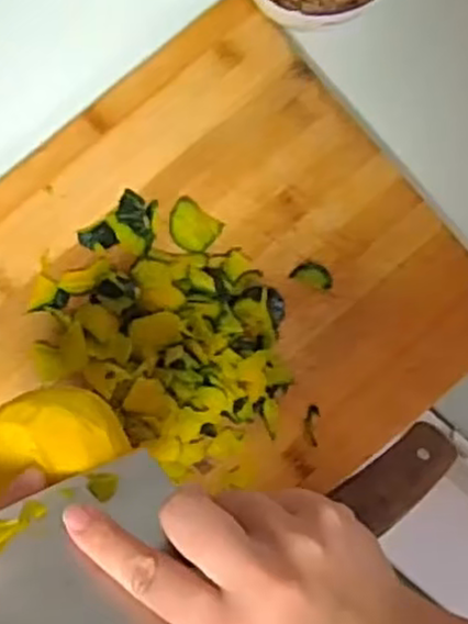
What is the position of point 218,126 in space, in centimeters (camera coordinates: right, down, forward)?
(-1.2, -12.3, 55.1)

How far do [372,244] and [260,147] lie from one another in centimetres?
10.1

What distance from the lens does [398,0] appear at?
2.034 ft

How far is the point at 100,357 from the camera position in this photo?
0.501 meters

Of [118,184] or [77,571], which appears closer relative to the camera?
[77,571]

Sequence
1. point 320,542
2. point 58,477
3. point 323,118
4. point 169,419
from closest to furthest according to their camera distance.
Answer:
point 320,542, point 58,477, point 169,419, point 323,118

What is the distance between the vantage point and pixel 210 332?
50.4 centimetres

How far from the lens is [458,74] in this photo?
0.614 metres

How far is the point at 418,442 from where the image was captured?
0.368 meters

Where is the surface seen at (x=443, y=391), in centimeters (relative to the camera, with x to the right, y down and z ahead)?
(14.4, 5.7, 53.9)

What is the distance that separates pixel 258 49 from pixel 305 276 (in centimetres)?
15.7

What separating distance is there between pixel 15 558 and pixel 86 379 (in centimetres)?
22.9

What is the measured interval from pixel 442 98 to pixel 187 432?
1.053ft

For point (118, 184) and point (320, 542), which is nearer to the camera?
point (320, 542)

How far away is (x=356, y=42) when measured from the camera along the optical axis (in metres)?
0.625

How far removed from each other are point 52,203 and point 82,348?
0.345 feet

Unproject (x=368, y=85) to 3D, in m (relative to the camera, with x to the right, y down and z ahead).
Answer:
(0.102, -0.170, 0.628)

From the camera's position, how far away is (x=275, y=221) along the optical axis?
0.542 meters

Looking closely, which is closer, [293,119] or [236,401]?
[236,401]

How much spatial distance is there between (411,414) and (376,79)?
264mm

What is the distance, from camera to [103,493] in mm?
316

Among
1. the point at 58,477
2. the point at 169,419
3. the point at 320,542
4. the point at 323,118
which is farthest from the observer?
the point at 323,118

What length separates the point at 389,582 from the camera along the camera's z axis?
0.295m
